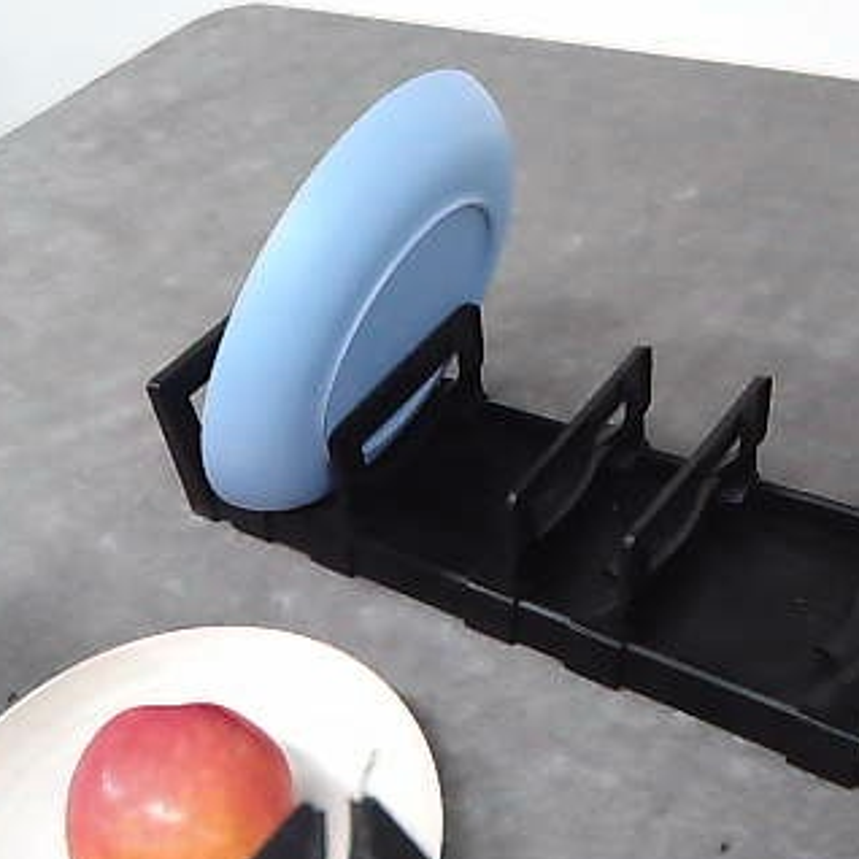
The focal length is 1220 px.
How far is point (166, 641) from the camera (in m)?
0.511
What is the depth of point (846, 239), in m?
0.651
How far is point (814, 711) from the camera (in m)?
0.422
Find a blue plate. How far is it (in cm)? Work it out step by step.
Pixel: (384, 241)
Edge pixels: (209, 474), (496, 105)
Span in the image = √((496 − 209)² + (474 − 105)²) = 467 px
Physical span ≈ 18.4 cm
Depth = focal length × physical span / span in the image = 1220 × 18.4 / 467 = 48.1 cm
